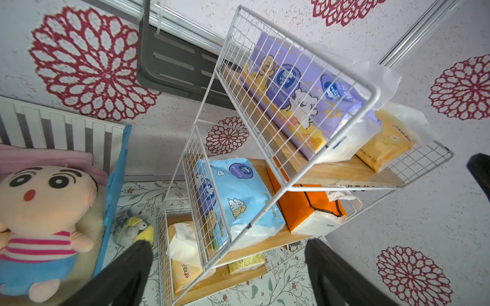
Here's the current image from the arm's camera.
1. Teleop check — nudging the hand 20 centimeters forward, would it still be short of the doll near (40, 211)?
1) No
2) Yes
1
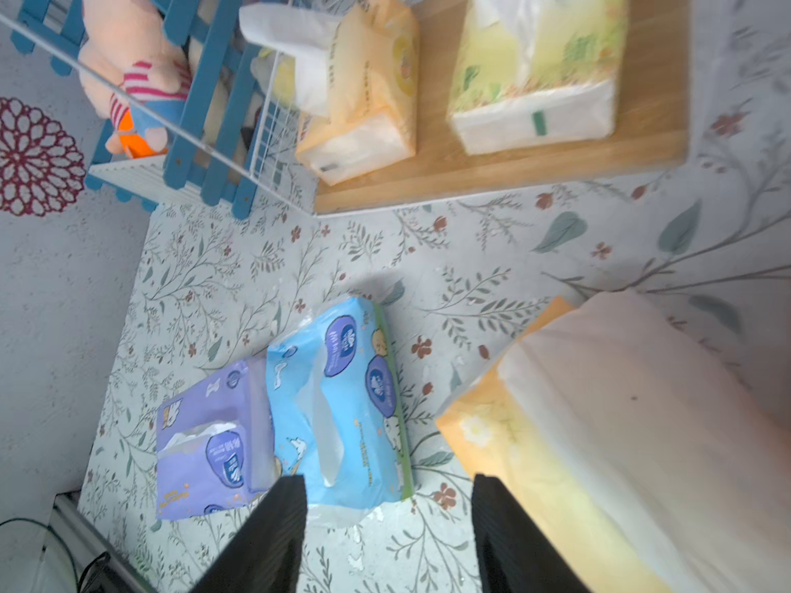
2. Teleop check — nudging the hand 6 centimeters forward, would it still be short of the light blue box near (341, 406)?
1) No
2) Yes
2
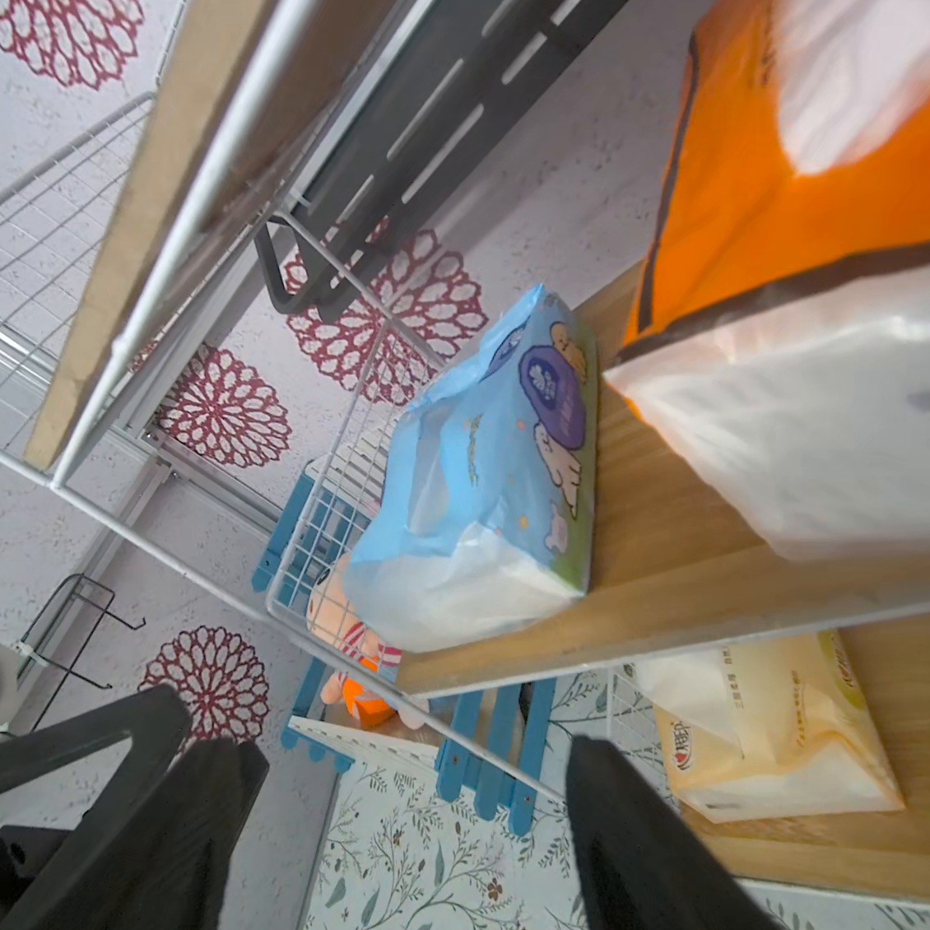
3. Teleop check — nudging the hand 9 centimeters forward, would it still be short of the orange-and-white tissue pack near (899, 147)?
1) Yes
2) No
2
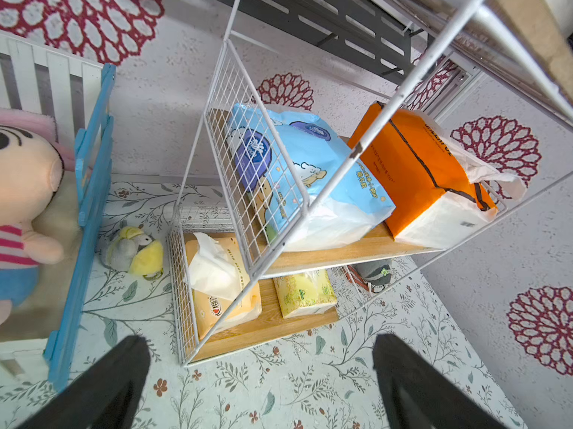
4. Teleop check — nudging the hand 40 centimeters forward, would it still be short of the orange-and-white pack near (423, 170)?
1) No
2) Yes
1
